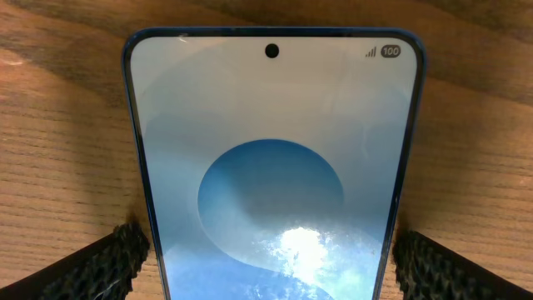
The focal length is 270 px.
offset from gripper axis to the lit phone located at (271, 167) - right: 0 centimetres and up: 3 centimetres
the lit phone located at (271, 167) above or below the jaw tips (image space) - above
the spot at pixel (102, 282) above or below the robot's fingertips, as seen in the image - below
